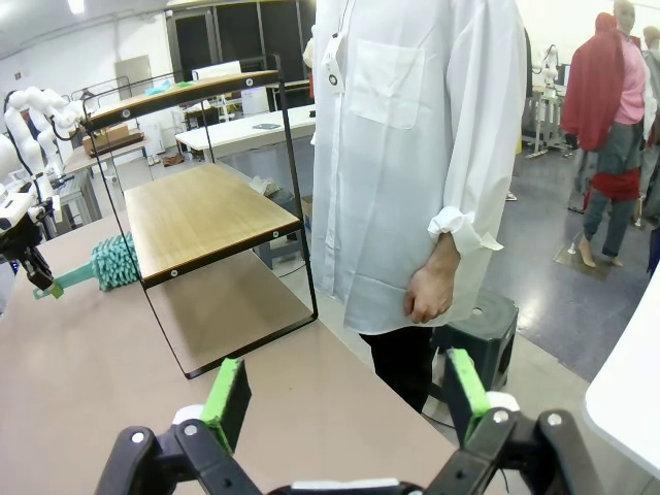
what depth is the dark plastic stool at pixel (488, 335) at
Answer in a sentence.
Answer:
I'd estimate 105 centimeters.
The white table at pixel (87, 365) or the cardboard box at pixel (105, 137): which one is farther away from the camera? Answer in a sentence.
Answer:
The cardboard box is further away.
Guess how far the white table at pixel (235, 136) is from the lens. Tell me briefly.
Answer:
Depth: 179 centimeters.
